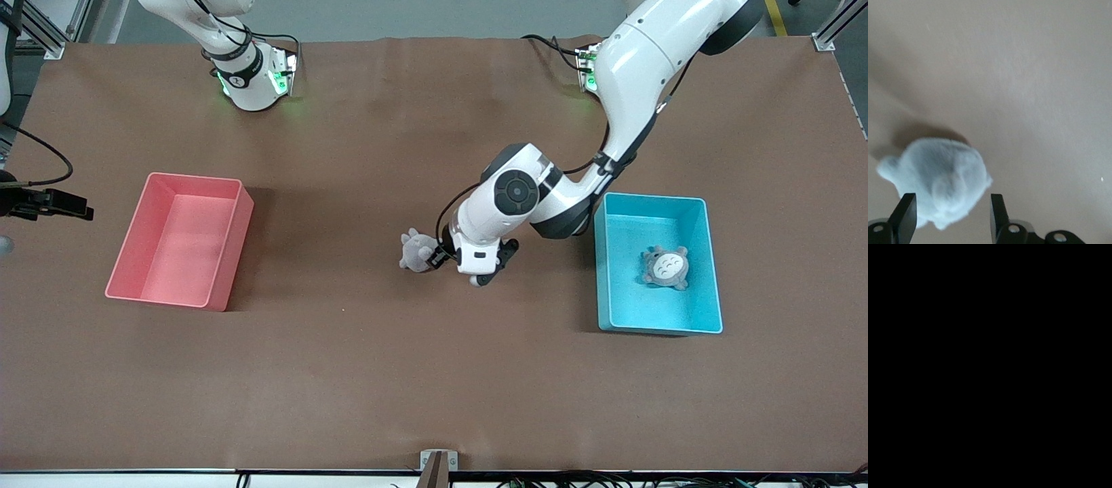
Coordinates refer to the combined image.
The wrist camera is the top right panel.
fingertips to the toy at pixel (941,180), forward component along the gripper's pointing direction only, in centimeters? 4.9 cm
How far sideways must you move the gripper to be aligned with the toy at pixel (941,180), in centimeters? 1.3 cm left
